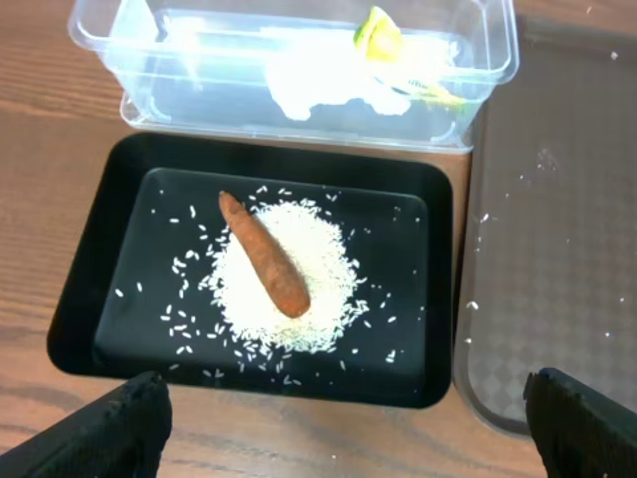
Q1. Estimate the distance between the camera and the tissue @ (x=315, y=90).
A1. 34.8 centimeters

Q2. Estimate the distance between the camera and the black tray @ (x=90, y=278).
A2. 33.0 centimeters

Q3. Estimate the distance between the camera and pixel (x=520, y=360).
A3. 32.4 centimeters

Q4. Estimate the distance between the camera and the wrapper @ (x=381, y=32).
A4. 34.5 centimeters

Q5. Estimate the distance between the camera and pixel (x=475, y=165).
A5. 38.6 centimeters

